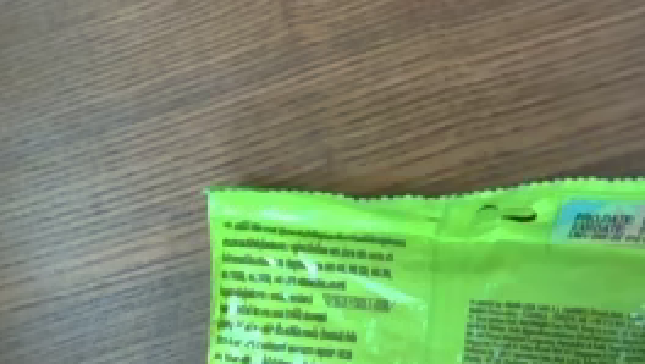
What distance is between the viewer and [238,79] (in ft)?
0.824

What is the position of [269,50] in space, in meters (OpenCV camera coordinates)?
(-0.017, -0.040, 0.251)

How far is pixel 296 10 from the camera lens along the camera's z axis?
25.1 centimetres

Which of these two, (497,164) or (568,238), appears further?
(497,164)

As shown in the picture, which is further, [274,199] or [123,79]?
[123,79]

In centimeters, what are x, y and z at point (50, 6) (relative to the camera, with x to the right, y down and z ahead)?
(-8.8, -5.6, 25.0)

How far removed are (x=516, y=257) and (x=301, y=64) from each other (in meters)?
0.086

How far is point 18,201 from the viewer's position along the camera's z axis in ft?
0.828

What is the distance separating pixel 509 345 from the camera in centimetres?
22.4

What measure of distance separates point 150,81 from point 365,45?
0.068 meters

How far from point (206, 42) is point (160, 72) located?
0.017 meters

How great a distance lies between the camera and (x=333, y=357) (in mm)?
225

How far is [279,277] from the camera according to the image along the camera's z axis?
227mm

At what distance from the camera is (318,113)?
0.825ft

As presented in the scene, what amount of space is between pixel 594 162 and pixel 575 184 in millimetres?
33

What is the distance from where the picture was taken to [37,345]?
0.832 feet

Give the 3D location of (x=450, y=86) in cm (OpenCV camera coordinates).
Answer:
(3.8, -2.8, 25.1)

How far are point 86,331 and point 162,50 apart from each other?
0.095 meters

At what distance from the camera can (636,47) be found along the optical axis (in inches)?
9.88

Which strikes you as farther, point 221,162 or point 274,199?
point 221,162

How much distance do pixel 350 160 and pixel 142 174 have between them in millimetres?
66
